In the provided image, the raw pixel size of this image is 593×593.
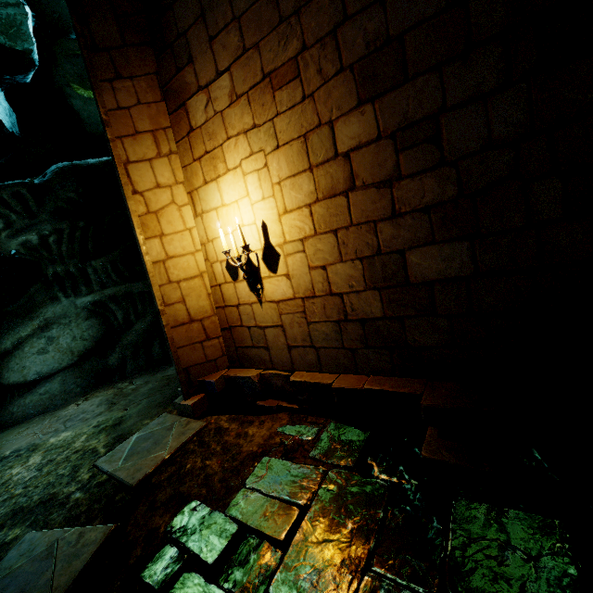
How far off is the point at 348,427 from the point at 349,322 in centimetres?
123

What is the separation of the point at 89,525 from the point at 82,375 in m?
4.87

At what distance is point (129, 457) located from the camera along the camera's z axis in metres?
3.92

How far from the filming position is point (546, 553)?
1.82 meters

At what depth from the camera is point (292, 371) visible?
396 cm

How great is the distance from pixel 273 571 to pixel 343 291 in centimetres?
244

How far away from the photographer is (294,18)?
9.08 ft

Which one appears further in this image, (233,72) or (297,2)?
(233,72)

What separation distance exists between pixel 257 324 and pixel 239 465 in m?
1.70

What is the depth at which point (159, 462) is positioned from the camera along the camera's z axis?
3637 millimetres

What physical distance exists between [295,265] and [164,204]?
216cm

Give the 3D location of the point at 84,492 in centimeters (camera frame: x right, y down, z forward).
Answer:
(-255, 236, 356)

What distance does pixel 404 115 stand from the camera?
2.48 metres

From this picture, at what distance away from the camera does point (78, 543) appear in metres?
2.80

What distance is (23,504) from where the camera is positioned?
3.65 metres

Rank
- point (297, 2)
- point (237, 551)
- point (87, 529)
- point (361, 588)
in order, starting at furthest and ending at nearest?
point (87, 529) → point (297, 2) → point (237, 551) → point (361, 588)

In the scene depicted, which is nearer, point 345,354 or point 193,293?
point 345,354

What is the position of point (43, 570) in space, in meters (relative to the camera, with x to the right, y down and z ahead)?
(-2.24, 2.42, 2.62)

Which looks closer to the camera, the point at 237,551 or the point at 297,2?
the point at 237,551

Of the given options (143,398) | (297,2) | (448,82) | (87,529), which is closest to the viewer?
(448,82)

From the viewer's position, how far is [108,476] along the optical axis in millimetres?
3709

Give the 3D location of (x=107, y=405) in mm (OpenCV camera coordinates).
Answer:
(-3634, 2098, 5715)

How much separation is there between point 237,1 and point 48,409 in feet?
26.5
